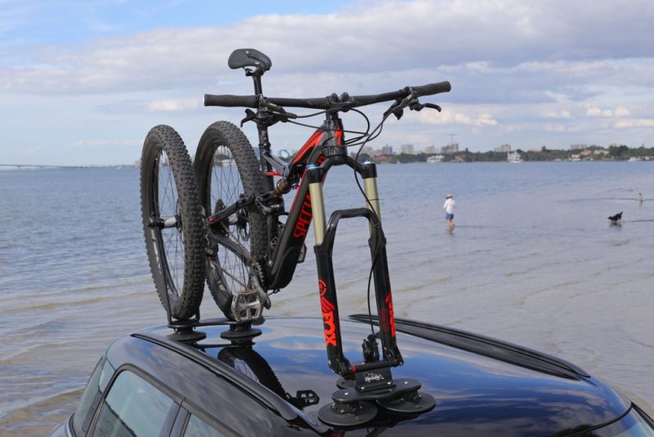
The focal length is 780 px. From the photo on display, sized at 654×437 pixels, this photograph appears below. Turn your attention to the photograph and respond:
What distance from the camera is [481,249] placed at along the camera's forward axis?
88.0 ft

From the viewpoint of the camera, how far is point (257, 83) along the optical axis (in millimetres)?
5023

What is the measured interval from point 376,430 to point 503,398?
44 centimetres

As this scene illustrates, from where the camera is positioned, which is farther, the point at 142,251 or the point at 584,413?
the point at 142,251

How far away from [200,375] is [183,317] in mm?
2263

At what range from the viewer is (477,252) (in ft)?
84.5

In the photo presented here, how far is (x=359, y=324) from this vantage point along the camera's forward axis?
364 centimetres

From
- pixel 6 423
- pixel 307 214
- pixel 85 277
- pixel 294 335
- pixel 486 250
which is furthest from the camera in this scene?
pixel 486 250

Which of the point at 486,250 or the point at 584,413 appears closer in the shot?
the point at 584,413

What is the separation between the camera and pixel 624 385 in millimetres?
9414

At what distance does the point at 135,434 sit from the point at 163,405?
229mm

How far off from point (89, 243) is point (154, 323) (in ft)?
68.3

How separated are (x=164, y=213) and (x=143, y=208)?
0.27 meters

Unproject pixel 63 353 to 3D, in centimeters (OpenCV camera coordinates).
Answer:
(-394, 201, 1166)

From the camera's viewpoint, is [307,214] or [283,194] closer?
[307,214]

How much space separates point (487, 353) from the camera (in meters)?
3.00

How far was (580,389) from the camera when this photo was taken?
2537mm

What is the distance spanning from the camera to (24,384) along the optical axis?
9.91 m

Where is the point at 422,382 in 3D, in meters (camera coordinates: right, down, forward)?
(0.31, 0.54, 2.58)

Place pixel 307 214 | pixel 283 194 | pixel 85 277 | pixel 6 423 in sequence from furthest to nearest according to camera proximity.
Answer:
pixel 85 277, pixel 6 423, pixel 283 194, pixel 307 214

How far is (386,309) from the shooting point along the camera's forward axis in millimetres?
3074

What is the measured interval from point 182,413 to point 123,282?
697 inches

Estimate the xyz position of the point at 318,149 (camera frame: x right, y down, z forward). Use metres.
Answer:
(-0.04, -0.34, 3.87)
